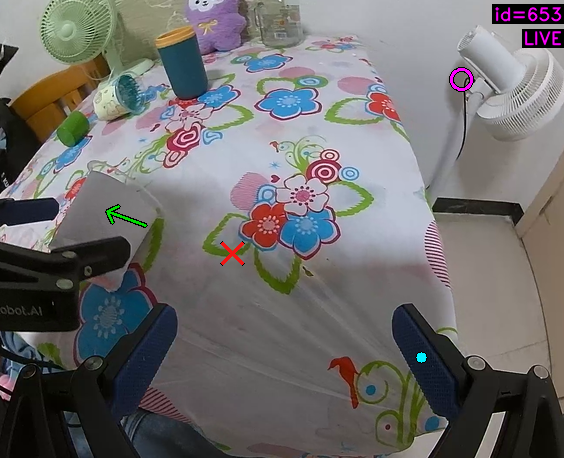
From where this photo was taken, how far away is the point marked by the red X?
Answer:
about 18.2 cm
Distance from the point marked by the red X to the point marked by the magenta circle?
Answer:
about 79.5 cm
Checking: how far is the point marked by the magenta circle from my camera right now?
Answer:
about 54.6 cm
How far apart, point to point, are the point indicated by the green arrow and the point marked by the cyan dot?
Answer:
about 20.1 cm
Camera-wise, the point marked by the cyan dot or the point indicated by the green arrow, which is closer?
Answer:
the point marked by the cyan dot
